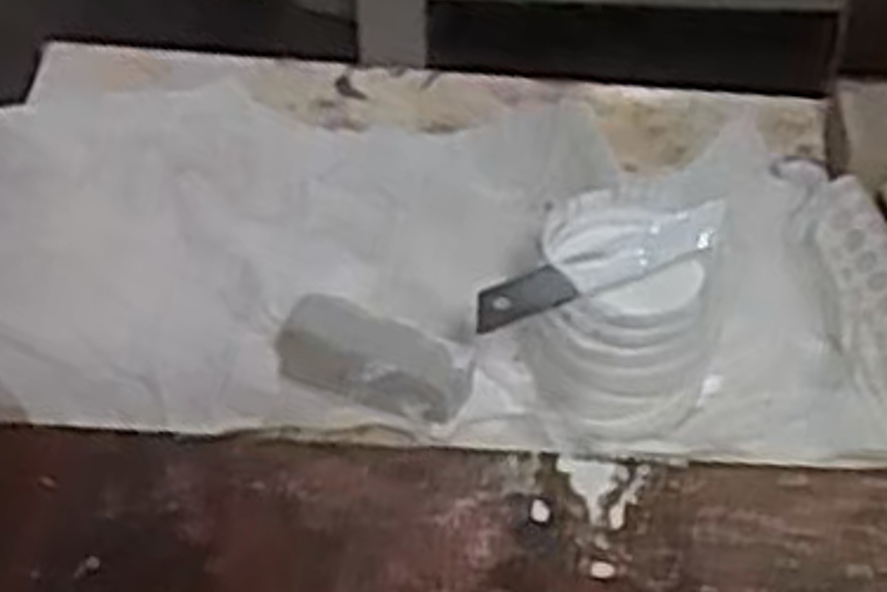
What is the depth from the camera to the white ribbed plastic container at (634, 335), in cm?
57.0
